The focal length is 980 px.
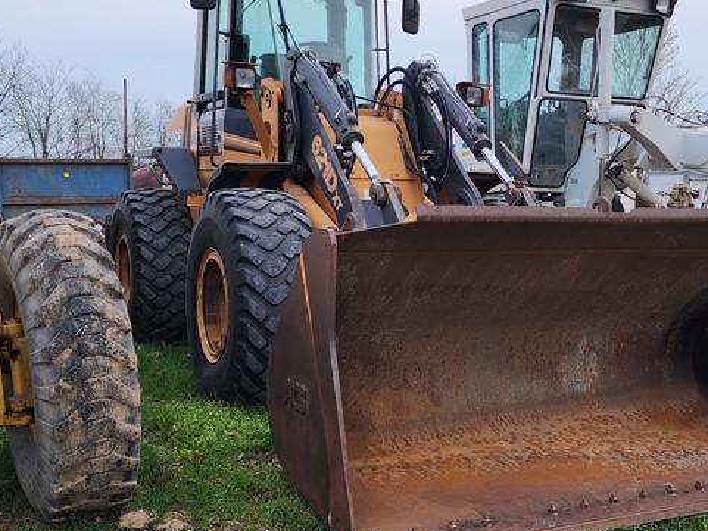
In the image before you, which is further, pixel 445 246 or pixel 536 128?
pixel 536 128

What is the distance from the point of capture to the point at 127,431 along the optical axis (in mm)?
3193

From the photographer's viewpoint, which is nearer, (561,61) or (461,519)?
(461,519)

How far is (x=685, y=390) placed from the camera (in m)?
4.31

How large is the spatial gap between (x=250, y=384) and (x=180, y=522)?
137cm

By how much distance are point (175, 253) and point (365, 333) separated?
3.06 m

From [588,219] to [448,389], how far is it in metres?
0.94

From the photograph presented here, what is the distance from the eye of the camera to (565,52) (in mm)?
7382

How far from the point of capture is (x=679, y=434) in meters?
4.02

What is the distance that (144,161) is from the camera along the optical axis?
9.58 meters

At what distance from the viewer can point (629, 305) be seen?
14.0ft

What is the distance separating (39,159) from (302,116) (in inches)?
420

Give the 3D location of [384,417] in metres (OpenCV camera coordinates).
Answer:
(0.13, 0.60, 3.89)

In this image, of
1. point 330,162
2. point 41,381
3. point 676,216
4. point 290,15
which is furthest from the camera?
point 290,15

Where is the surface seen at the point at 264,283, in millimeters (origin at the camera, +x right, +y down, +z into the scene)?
(-419, 83, 4742)

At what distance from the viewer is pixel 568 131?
24.6ft

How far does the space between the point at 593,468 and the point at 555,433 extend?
293 millimetres

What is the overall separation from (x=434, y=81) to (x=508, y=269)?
2027 millimetres

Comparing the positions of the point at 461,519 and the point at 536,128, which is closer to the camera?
the point at 461,519

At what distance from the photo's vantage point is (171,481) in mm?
3967

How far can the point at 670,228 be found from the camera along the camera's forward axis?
3.81 m

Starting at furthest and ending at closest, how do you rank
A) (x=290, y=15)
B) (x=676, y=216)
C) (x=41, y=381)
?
(x=290, y=15), (x=676, y=216), (x=41, y=381)

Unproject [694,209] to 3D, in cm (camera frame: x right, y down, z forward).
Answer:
(133, -22, 372)
